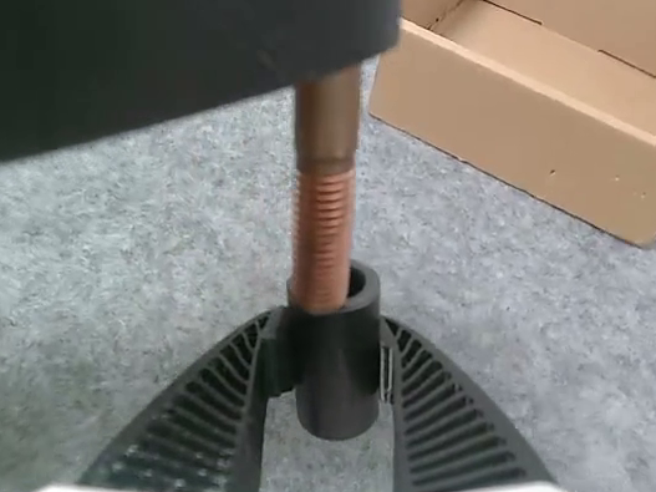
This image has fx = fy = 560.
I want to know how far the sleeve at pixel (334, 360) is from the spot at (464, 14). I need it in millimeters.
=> 385 millimeters
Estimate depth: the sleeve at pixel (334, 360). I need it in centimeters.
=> 11.9 centimeters
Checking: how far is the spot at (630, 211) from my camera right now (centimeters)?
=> 30.2 centimeters
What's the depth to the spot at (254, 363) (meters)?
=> 0.112 meters
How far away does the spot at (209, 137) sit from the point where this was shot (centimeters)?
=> 32.0 centimeters
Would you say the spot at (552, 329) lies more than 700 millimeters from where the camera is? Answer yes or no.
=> No
